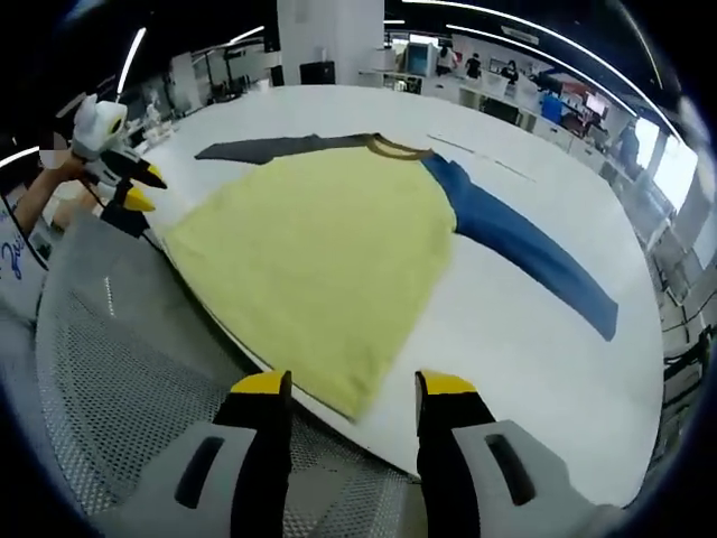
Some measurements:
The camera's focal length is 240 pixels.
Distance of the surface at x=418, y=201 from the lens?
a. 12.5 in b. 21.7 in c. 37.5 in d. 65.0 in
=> a.
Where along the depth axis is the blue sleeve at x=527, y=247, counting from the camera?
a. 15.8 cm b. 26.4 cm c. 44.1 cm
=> b.
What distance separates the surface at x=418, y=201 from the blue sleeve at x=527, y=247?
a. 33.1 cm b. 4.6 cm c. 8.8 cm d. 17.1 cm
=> d.
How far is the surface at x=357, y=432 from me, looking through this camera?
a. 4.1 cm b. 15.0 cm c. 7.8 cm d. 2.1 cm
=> b.
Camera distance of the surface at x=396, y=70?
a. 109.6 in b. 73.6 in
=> b.
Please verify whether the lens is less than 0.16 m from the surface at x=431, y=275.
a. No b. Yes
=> a.
